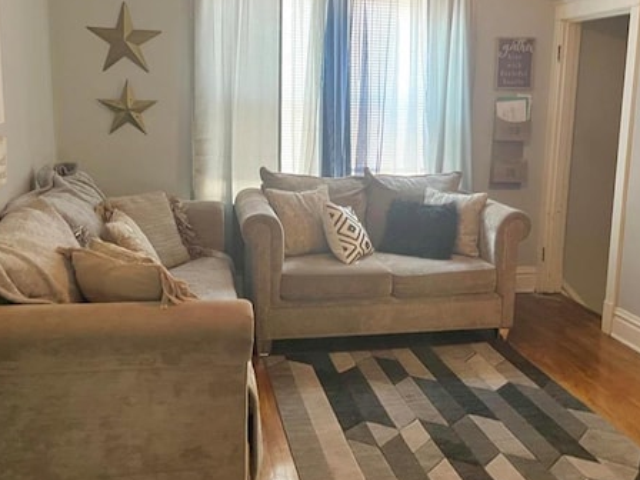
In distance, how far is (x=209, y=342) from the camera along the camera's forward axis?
1.92 meters

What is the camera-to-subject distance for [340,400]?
3005 mm

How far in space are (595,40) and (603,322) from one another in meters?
2.06

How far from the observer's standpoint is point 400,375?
3.29 m

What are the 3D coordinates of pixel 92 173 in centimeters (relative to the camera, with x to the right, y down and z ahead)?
(-143, -42, 398)

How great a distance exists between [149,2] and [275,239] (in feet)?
5.70

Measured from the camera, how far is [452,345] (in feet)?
12.2

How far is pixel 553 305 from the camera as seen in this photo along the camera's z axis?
4.47 metres

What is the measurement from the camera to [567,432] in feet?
8.97

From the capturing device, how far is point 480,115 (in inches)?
174

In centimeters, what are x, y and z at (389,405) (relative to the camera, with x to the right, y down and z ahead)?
(33, 77, 296)

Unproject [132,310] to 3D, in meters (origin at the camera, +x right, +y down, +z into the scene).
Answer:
(-0.57, 0.21, 1.94)

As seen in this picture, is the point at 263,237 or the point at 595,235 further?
the point at 595,235

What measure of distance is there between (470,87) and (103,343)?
128 inches

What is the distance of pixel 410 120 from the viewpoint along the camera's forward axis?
430 cm

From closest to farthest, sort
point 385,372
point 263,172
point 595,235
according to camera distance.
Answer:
1. point 385,372
2. point 263,172
3. point 595,235

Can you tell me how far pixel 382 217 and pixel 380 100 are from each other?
0.83 m

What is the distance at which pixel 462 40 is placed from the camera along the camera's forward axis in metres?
4.20

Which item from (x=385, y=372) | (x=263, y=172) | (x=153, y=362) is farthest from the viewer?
(x=263, y=172)

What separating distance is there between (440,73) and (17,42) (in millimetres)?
2589

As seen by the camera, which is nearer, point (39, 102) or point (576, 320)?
point (39, 102)

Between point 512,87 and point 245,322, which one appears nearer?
point 245,322

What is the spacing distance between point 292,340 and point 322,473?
1.31 metres
